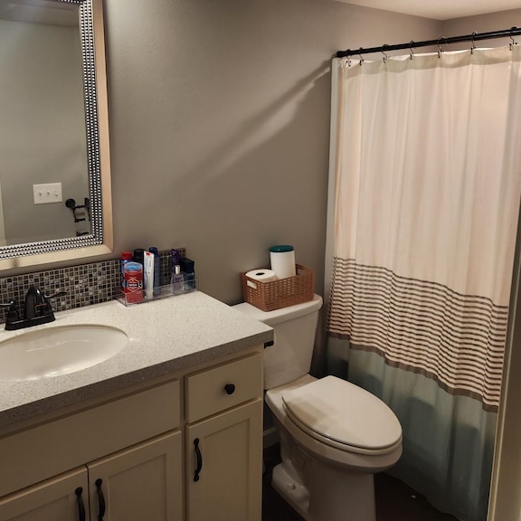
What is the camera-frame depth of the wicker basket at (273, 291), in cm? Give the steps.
Edge pixels: (242, 294), (315, 283)
True span across the view ≈ 32.0 cm
Span in the image = sqrt((315 - 242)^2 + (294 - 283)^2) = 74 px
Focal length ≈ 520 px
Distance from the camera = focal length * true span / span in the image = 520 * 32.0 / 74 = 224.9 cm
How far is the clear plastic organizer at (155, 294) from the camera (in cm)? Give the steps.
Edge pixels: (116, 299), (196, 284)
True span across the view ≈ 30.7 cm
Span in the image = sqrt((196 - 116)^2 + (299 - 284)^2) = 81 px
Distance from the camera = focal length * true span / span in the image = 520 * 30.7 / 81 = 197.1 cm
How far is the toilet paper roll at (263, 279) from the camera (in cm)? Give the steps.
Edge pixels: (246, 284), (275, 273)
True span across the view ≈ 13.3 cm
Span in the image = sqrt((275 - 246)^2 + (284 - 273)^2) = 31 px
Distance from the camera = focal length * true span / span in the image = 520 * 13.3 / 31 = 223.1 cm
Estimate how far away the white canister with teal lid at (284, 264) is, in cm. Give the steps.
Edge pixels: (283, 245), (283, 279)
True span across the view ≈ 15.0 cm
Span in the image = 279 - 245 = 34 px
Distance from the camera = focal length * true span / span in the image = 520 * 15.0 / 34 = 229.4 cm
